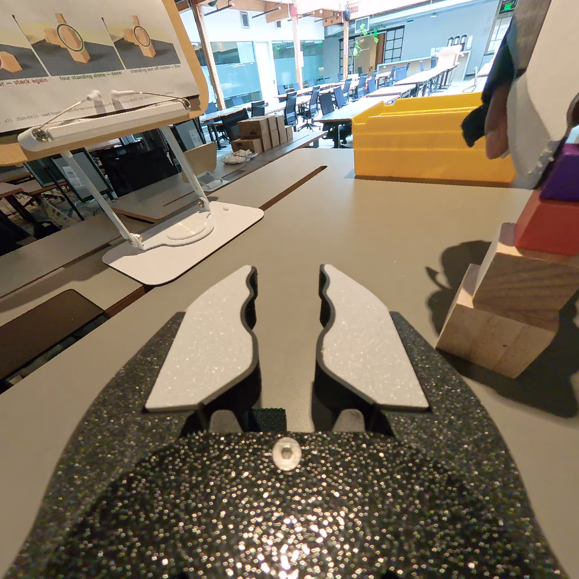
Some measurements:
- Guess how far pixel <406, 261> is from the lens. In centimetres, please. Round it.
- Close to 28 cm.
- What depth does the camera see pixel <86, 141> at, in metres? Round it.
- Estimated at 0.29 m.
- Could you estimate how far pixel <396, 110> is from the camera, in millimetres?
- Roughly 562 mm.
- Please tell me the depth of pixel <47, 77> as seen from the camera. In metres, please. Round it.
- 0.26 m from the camera.
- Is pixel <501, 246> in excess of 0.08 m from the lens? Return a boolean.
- True
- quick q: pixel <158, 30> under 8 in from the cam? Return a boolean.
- False
